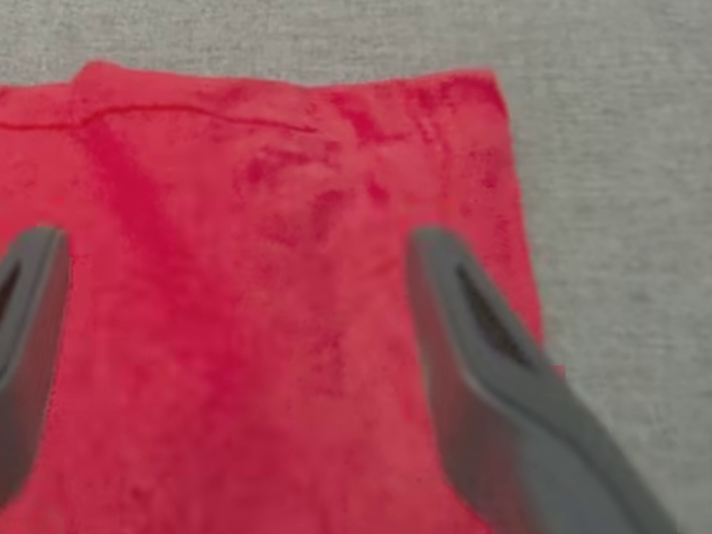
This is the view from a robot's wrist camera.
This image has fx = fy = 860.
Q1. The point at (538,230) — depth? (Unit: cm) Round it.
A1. Approx. 19 cm.

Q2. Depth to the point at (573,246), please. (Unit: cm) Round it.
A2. Approx. 19 cm.

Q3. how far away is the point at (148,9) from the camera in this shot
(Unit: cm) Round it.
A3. Approx. 23 cm.

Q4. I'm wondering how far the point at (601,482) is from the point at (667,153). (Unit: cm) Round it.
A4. Approx. 14 cm.

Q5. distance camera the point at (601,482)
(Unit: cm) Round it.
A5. Approx. 8 cm.

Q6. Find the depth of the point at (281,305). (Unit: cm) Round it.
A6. Approx. 17 cm.

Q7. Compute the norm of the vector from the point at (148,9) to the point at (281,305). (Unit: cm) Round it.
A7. Approx. 11 cm.

